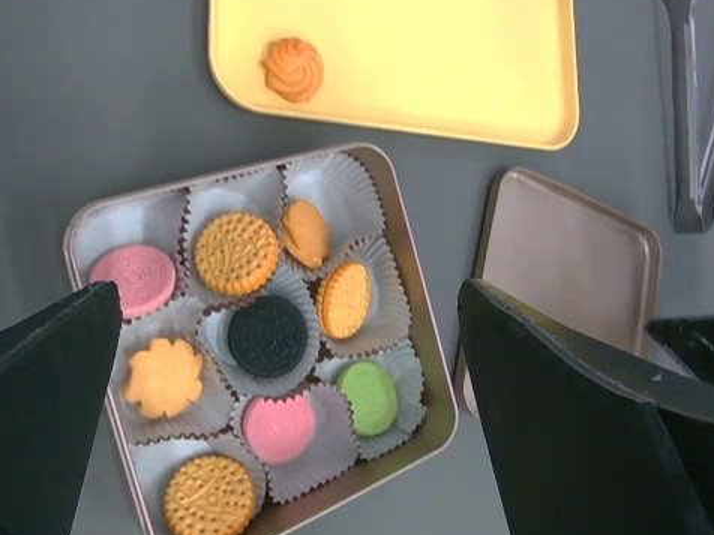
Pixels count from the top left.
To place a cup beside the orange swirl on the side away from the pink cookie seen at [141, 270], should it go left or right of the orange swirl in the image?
Right
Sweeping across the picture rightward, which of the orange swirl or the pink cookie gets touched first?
The pink cookie
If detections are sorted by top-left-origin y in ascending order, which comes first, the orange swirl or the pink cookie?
The orange swirl
